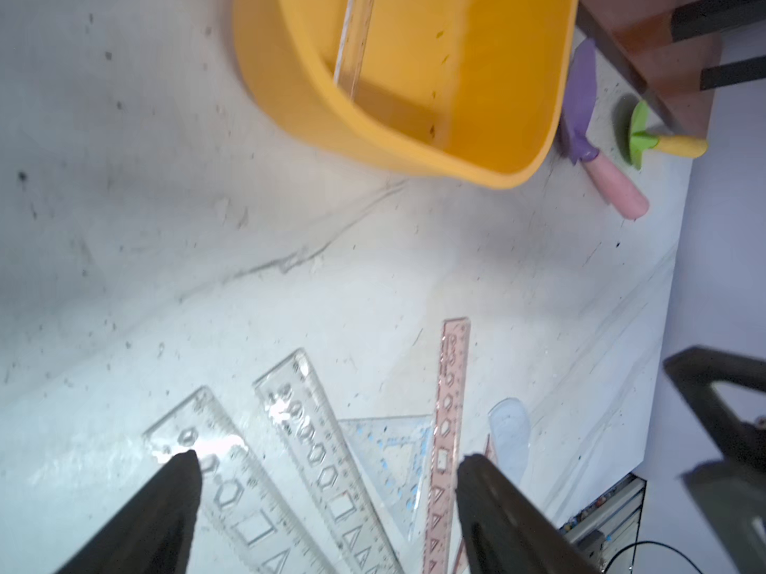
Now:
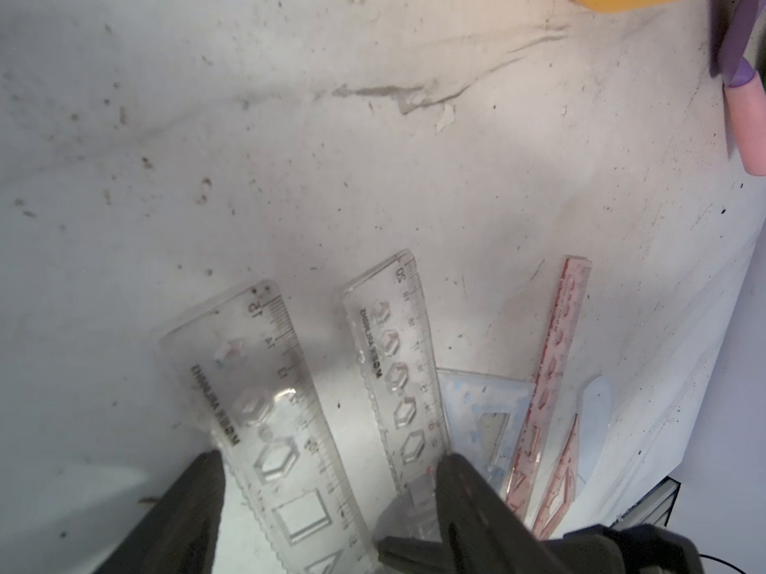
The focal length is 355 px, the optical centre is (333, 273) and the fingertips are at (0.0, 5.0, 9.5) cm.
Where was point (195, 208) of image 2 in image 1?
[156, 360]
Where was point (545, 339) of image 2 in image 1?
[438, 383]
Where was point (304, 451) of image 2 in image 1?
[247, 486]
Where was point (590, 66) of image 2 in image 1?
[433, 195]
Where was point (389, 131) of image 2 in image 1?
[275, 285]
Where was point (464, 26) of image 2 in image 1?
[320, 210]
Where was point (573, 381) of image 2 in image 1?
[478, 409]
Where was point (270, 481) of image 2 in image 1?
[226, 509]
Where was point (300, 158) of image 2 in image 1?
[217, 317]
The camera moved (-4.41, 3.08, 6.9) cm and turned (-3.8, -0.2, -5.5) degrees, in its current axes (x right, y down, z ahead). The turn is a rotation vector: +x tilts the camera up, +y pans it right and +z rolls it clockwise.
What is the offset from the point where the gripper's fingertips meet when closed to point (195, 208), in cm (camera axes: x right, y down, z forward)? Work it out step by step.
Same point in image 1: (156, 360)
Lens distortion: small, but non-square pixels can throw off triangulation
Estimated depth ~ 8.0 cm
Right of the camera = (x - centre x) * depth / focal length = (195 - 333) * 8.0 / 355 = -3.1 cm
Down from the camera = (y - centre y) * depth / focal length = (208 - 273) * 8.0 / 355 = -1.5 cm
Offset = (right, down, depth) - fingertips = (-3.1, -1.5, 8.0) - (0.0, 5.0, 9.5) = (-3.1, -6.5, -1.5) cm
Between the fingers? no
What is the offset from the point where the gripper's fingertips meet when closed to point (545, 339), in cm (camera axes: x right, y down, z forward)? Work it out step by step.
Same point in image 1: (438, 383)
Lens distortion: small
With the camera's turn undone = (438, 383) rotated by (3.8, 0.2, 5.5) degrees = (428, 367)
Disparity in x = 428 - 545 = -117 px
Pixels from centre = 428 - 333 = 95 px
Depth = (focal length * move right - pixels from centre * move ahead) / disparity = (355 * (-4.41) - 95 * 6.9) / (-117) = (-1565.55 - 655.5) / (-117) = -2221.05 / (-117) = 19.0 cm
Right of the camera ~ 11.3 cm
Down from the camera ~ 3.4 cm
Offset = (right, down, depth) - fingertips = (11.3, 3.4, 19.0) - (0.0, 5.0, 9.5) = (11.3, -1.6, 9.5) cm
Between the fingers? no
